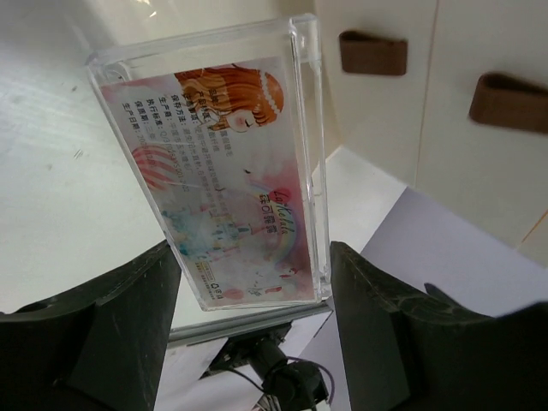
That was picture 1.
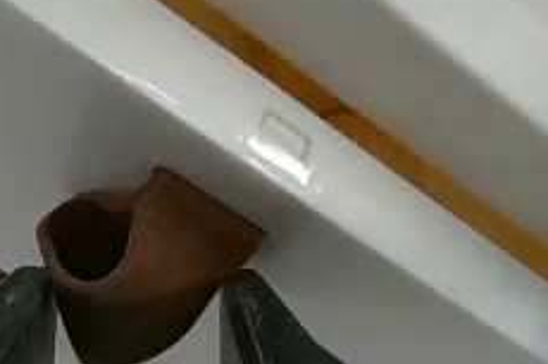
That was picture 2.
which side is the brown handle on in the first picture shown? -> Right.
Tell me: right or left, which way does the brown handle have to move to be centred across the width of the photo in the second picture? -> Right.
